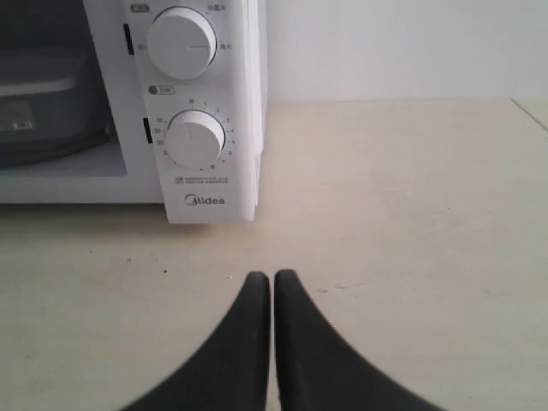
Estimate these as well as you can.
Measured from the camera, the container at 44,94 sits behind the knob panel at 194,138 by 9.0 centimeters.
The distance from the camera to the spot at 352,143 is 55.5 centimeters.
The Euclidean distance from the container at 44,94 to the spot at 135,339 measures 26.0 centimeters.
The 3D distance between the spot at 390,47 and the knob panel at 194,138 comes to 39.9 centimeters.
